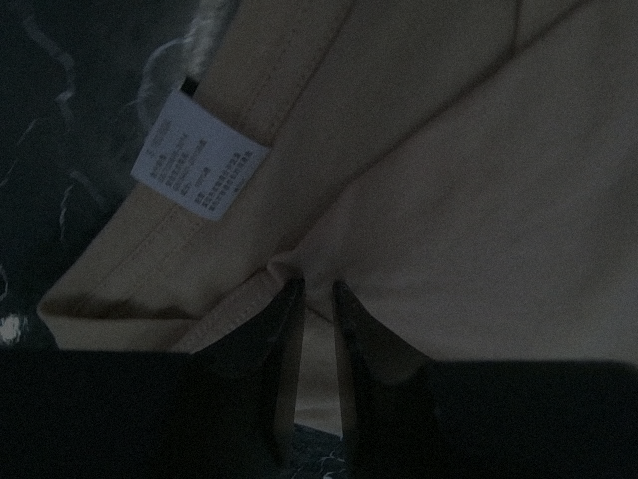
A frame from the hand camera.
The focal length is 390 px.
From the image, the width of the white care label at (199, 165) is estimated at 3.2 centimeters.
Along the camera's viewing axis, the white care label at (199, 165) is 11.7 centimeters out.
